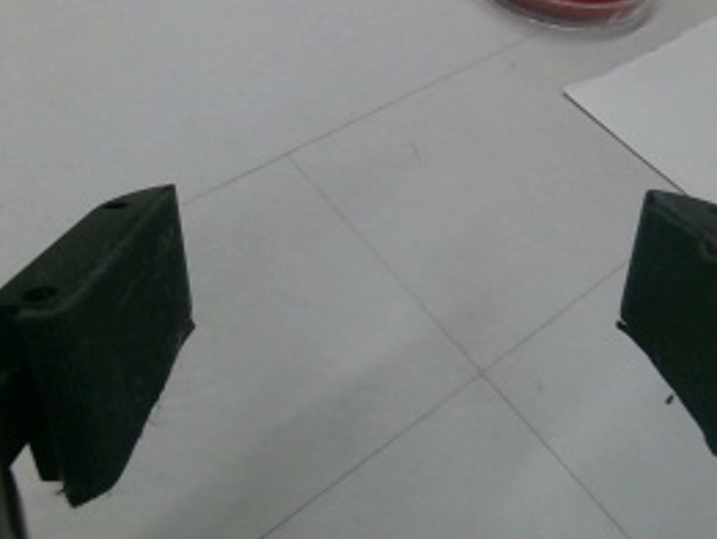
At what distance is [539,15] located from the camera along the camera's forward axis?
0.777 ft

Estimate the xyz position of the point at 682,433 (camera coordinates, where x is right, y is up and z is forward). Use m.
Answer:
(0.082, -0.041, 0.148)

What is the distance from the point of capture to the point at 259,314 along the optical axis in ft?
0.528

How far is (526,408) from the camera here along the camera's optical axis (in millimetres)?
150

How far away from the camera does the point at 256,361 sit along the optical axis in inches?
6.05

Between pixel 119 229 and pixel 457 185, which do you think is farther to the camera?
pixel 457 185

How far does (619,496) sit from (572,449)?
15mm

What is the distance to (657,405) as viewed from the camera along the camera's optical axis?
5.99 inches

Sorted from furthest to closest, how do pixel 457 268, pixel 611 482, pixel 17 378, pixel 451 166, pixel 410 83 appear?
pixel 410 83 → pixel 451 166 → pixel 457 268 → pixel 611 482 → pixel 17 378

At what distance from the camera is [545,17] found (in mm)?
237

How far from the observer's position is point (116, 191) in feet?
0.595

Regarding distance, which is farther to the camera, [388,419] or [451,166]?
[451,166]

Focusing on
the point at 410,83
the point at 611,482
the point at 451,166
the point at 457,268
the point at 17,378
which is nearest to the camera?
the point at 17,378

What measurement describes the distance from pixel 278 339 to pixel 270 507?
0.042 metres

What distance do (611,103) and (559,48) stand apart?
0.033 meters

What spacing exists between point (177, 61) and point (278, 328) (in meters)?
0.114

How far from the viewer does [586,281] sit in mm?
172

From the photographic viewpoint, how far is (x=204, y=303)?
6.38 inches

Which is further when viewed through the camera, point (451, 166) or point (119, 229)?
point (451, 166)

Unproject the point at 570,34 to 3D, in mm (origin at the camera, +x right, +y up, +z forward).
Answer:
(83, 93, 235)

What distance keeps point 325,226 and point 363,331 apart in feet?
0.118

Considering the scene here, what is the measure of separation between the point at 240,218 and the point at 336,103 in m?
0.058

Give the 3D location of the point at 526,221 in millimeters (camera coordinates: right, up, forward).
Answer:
(52, 15, 183)
